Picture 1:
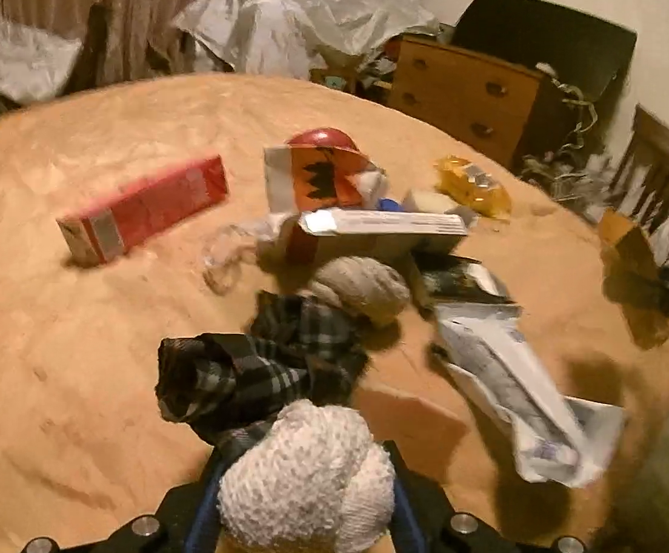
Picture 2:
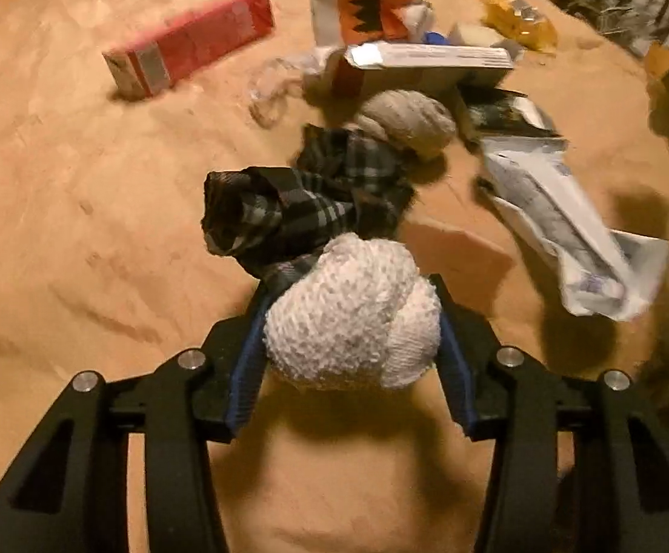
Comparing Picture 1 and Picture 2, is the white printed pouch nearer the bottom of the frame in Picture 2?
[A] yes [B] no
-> B
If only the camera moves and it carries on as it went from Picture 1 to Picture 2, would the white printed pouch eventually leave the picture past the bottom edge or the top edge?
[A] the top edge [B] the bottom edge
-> A
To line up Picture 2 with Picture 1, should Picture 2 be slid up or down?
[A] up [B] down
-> B
